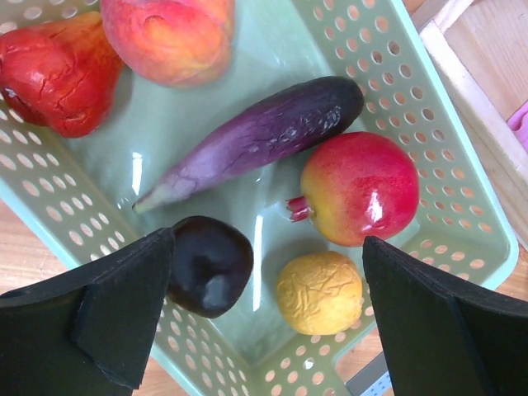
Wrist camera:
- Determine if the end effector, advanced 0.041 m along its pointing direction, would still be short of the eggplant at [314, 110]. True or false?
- true
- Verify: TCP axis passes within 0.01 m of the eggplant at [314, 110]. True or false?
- false
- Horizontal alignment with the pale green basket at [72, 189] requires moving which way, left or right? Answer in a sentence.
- Horizontally, the pale green basket at [72, 189] is offset from the gripper to the left.
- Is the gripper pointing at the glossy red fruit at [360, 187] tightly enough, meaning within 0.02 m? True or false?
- false
